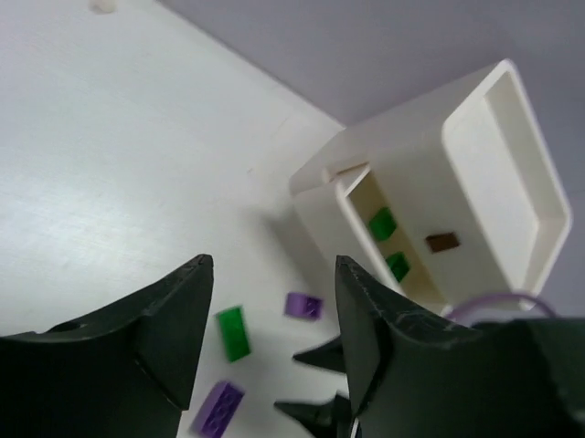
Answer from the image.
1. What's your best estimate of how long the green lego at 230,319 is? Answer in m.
0.064
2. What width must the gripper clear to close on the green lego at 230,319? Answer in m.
0.030
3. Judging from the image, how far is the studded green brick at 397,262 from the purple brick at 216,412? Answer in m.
0.312
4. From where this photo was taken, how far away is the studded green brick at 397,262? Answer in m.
0.522
